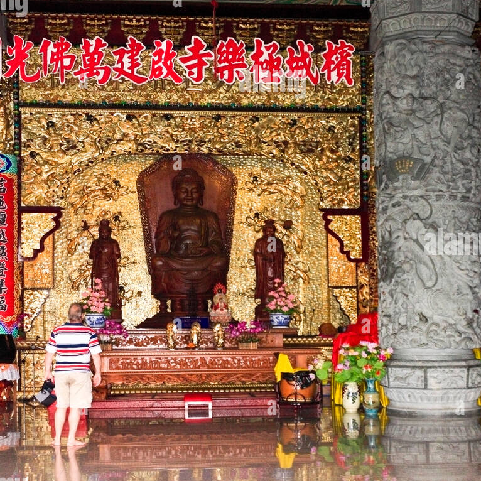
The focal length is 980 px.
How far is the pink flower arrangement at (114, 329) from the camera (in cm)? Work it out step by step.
Edge pixels: (96, 331), (127, 331)
True size ≈ 33.1 cm
Apparent size = 127 - 96 = 31 px
Distance from the camera = focal length * true size / apparent size = 980 * 33.1 / 31 = 1046.4 cm
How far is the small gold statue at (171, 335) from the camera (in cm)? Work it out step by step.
Edge pixels: (171, 321), (171, 349)
True size ≈ 29.5 cm
Apparent size = 349 - 321 = 28 px
Distance from the camera = focal length * true size / apparent size = 980 * 29.5 / 28 = 1032.5 cm
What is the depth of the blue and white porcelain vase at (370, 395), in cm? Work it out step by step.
Edge pixels: (371, 378), (371, 411)
True size ≈ 29.3 cm
Apparent size = 411 - 378 = 33 px
Distance from the camera = focal length * true size / apparent size = 980 * 29.3 / 33 = 870.1 cm
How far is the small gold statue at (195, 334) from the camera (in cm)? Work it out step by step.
Edge pixels: (196, 321), (194, 348)
True size ≈ 29.0 cm
Apparent size = sqrt((196 - 194)^2 + (348 - 321)^2) = 27 px
Distance from the camera = focal length * true size / apparent size = 980 * 29.0 / 27 = 1052.6 cm
